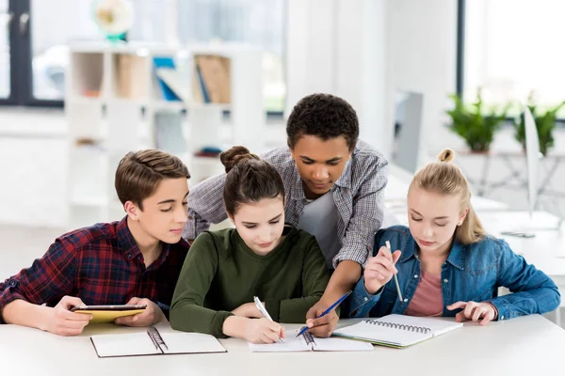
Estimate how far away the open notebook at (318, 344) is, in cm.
259.4
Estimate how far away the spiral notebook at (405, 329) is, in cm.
270.1
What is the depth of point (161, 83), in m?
6.435
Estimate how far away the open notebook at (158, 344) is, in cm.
260.5
